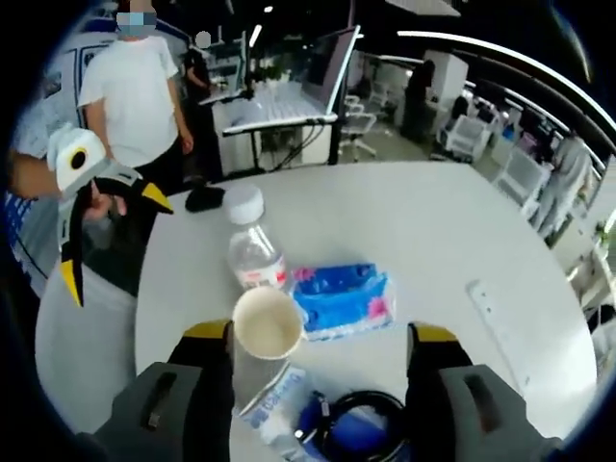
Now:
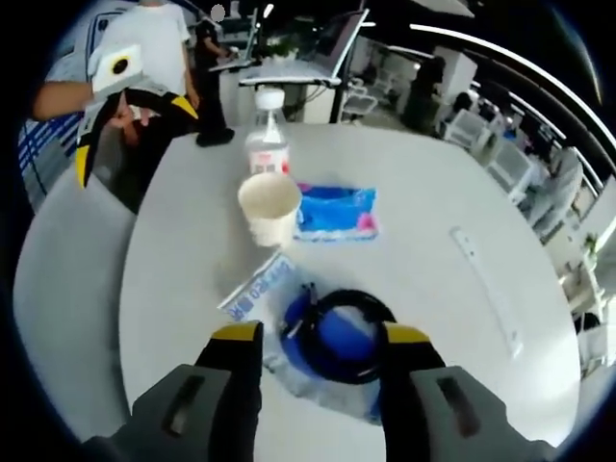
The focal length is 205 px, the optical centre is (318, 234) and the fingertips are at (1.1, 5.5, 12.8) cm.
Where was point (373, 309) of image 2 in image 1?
[386, 405]
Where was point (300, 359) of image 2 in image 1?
[317, 453]
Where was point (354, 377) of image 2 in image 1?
out of view
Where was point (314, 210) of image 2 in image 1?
[320, 306]
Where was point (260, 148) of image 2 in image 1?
[248, 267]
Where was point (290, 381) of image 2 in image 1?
out of view
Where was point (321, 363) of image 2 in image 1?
[338, 456]
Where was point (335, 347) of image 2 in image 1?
[350, 443]
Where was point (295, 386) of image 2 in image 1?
out of view
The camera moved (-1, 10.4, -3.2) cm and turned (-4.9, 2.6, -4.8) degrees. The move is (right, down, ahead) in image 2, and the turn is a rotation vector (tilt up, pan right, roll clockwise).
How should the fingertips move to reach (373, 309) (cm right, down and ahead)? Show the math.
Match in image 1: (386, 405)
Lens distortion: too large to triangulate
Estimated depth ≈ 21.8 cm
Right of the camera ≈ 6.4 cm
Down from the camera ≈ 8.6 cm
Offset = (right, down, depth) - fingertips = (6.4, 8.6, 21.8) - (1.1, 5.5, 12.8) = (5.3, 3.1, 9.0) cm
Would the fingertips close on that exact spot? no
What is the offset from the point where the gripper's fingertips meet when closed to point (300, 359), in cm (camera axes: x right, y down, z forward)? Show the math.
Match in image 1: (317, 453)
Lens distortion: too large to triangulate
Estimated depth ≈ 17.4 cm
Right of the camera ≈ -1.7 cm
Down from the camera ≈ 12.3 cm
Offset = (right, down, depth) - fingertips = (-1.7, 12.3, 17.4) - (1.1, 5.5, 12.8) = (-2.8, 6.8, 4.6) cm
Would the fingertips close on that exact spot? no
